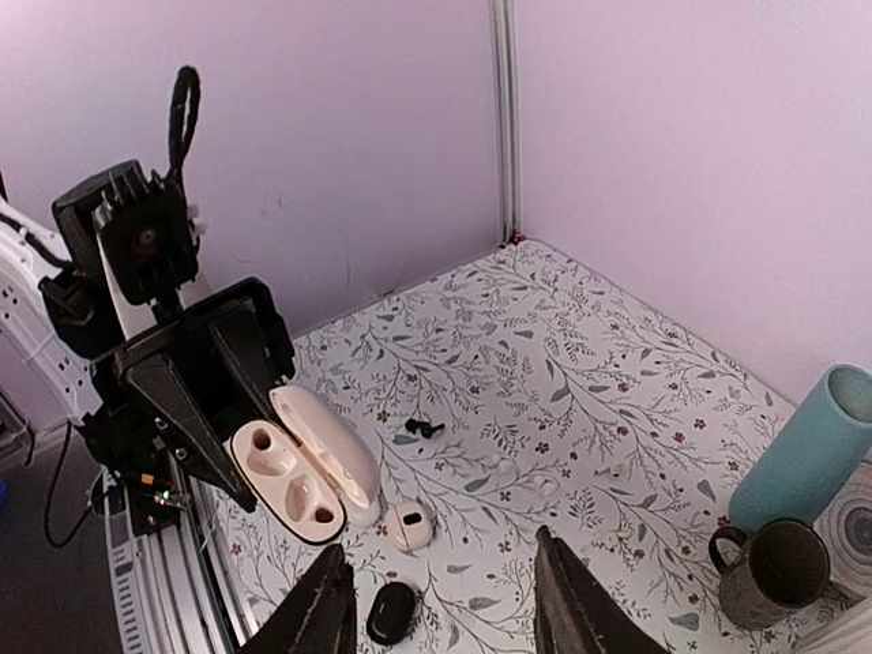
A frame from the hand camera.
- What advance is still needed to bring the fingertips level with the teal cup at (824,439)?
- Measured along the approach axis, the fingertips are short of the teal cup at (824,439) by 0.146 m.
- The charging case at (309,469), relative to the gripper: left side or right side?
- The charging case at (309,469) lies to the gripper's left.
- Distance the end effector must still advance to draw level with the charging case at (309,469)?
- Moving straight along its axis, the tool tip reaches the level of the charging case at (309,469) after 0.054 m.
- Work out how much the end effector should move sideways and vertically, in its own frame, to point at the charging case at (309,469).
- The sideways and vertical offset from the gripper's axis to the charging case at (309,469) is 0.045 m left and 0.023 m down.
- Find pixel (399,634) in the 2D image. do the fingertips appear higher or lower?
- In the 2D image, the fingertips appear higher than pixel (399,634).
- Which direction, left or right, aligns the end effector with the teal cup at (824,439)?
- The teal cup at (824,439) is positioned to the gripper's right.
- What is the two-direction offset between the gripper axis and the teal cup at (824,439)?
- The alignment correction needed for the teal cup at (824,439) in the gripper frame is 0.310 m right and 0.114 m down.
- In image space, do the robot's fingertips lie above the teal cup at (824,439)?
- No.
